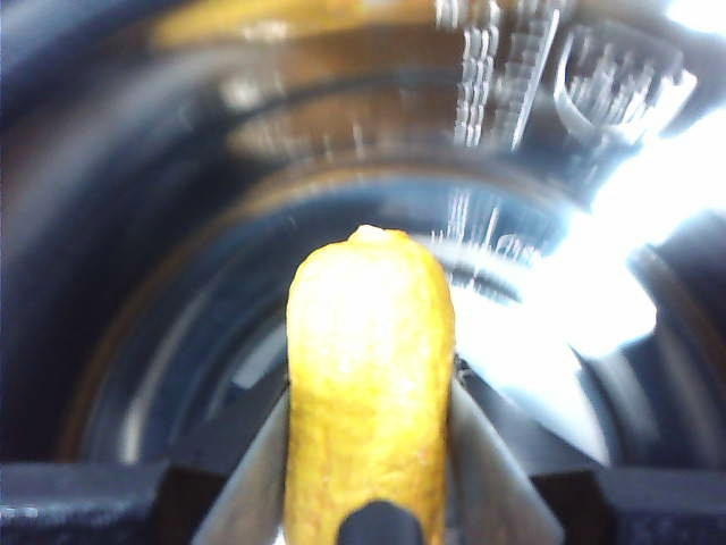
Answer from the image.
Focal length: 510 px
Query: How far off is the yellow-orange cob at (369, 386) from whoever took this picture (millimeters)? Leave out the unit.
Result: 90
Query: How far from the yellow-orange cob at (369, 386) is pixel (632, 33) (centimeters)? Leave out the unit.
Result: 9.5
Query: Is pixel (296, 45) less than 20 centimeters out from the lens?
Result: yes
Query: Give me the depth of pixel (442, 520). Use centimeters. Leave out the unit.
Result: 6.9
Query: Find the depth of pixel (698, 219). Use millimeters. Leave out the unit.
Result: 134
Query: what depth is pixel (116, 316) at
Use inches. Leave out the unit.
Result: 6.2
